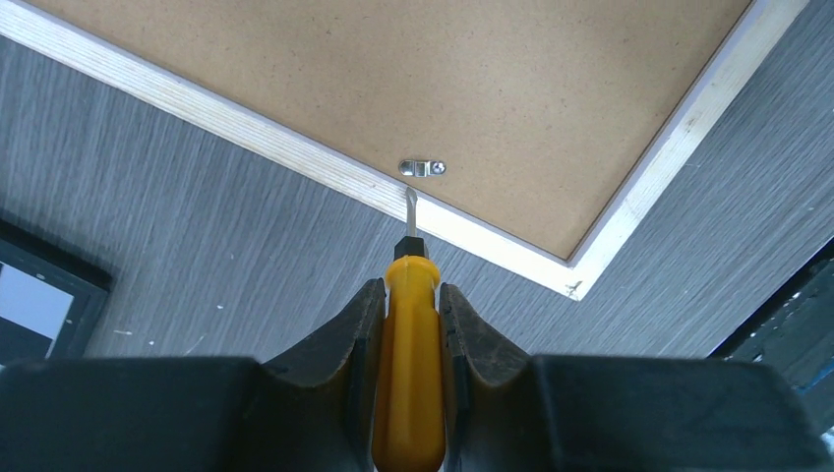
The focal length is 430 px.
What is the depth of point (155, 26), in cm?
18.7
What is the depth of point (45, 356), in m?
0.245
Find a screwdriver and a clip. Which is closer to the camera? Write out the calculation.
Screwdriver: pixel (410, 374), depth ≈ 10.4 cm
Clip: pixel (423, 168), depth ≈ 21.3 cm
Comparison: 10.4 < 21.3
Closer to the camera: screwdriver
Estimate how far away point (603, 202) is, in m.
0.223
